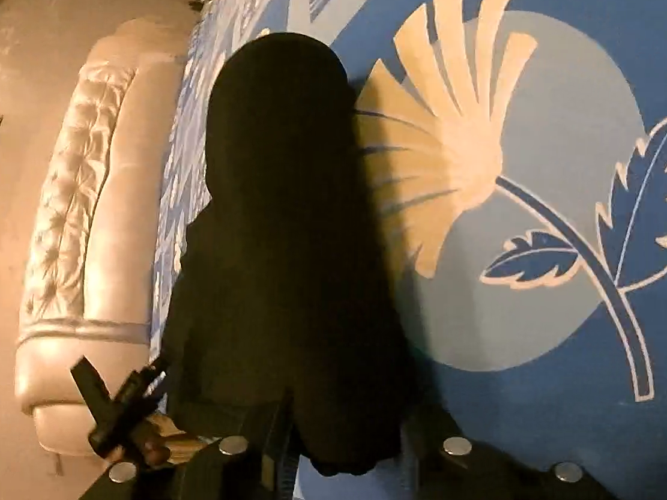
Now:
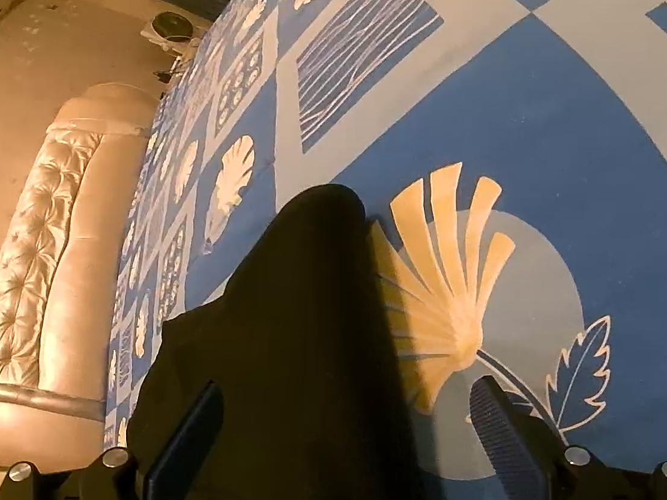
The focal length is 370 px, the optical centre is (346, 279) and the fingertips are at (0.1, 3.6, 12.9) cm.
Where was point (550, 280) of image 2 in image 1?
[589, 73]
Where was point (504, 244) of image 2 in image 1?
[522, 44]
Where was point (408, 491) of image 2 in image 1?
[388, 396]
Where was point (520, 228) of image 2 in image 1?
[542, 24]
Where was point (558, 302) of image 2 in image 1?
[602, 99]
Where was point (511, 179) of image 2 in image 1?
out of view
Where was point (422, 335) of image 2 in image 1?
[424, 171]
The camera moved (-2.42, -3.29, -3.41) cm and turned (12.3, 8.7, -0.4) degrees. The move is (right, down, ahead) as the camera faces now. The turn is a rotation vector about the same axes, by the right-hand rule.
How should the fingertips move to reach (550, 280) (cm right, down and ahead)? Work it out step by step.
Match in image 1: (589, 73)
Lens distortion: too large to triangulate
Estimated depth: about 11.4 cm
Right of the camera: about 7.1 cm
Down from the camera: about 0.0 cm
From the fingertips = (right, down, depth) - fingertips = (7.1, 0.0, 11.4) - (0.1, 3.6, 12.9) = (7.0, -3.6, -1.5) cm
Is that point where the fingertips would close? no
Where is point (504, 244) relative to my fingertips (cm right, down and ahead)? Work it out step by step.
Match in image 1: (522, 44)
Lens distortion: too large to triangulate
Estimated depth: about 13.1 cm
Right of the camera: about 6.0 cm
Down from the camera: about -1.3 cm
From the fingertips = (right, down, depth) - fingertips = (6.0, -1.3, 13.1) - (0.1, 3.6, 12.9) = (5.9, -4.9, 0.2) cm
Is that point where the fingertips would close? no
